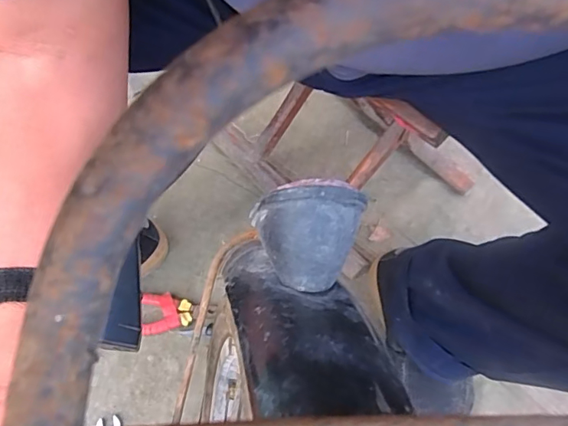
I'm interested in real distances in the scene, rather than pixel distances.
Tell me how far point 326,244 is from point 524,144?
23.1 cm

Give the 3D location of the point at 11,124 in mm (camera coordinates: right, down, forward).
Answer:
(-152, -49, 256)

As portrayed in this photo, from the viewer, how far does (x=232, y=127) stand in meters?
0.777

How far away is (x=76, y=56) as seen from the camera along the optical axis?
26.2cm

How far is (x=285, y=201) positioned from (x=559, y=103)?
0.216 m

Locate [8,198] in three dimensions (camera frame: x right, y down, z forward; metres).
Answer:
(-0.156, -0.009, 0.256)

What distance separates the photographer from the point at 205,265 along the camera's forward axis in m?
0.673

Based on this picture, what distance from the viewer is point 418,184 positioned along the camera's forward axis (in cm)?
80.4

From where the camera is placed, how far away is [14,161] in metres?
0.256

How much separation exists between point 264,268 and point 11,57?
0.179 m

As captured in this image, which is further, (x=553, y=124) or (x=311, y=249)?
(x=553, y=124)

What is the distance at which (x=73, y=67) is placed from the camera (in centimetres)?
26.4

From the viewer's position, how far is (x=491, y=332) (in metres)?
0.463

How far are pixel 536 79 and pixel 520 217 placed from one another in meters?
0.507

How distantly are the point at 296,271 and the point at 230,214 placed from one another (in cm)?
53.9

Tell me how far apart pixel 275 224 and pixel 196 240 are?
0.516 meters

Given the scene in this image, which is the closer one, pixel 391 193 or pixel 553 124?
pixel 553 124

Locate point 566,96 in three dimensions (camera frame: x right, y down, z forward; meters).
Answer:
(0.155, -0.062, 0.316)

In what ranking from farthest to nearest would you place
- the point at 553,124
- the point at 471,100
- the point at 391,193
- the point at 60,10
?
the point at 391,193, the point at 471,100, the point at 553,124, the point at 60,10

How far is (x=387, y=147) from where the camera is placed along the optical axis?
0.666 m

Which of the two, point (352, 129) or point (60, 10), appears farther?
point (352, 129)

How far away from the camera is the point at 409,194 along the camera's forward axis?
2.605 ft

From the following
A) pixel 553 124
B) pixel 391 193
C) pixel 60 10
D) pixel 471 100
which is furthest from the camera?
pixel 391 193
